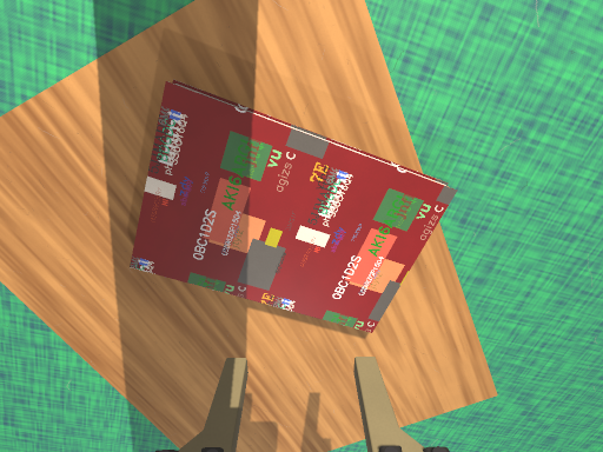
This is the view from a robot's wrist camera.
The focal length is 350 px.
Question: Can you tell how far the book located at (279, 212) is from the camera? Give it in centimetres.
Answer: Roughly 21.7 cm from the viewpoint.

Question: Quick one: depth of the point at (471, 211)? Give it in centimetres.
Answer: It's about 23.8 cm away.

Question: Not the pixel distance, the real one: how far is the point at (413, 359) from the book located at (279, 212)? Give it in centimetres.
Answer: Just about 18.3 cm.

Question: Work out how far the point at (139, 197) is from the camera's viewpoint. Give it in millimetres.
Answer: It's about 225 mm away.

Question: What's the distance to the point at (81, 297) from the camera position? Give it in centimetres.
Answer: I'd estimate 25.7 cm.

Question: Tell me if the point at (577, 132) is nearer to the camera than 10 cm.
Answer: no

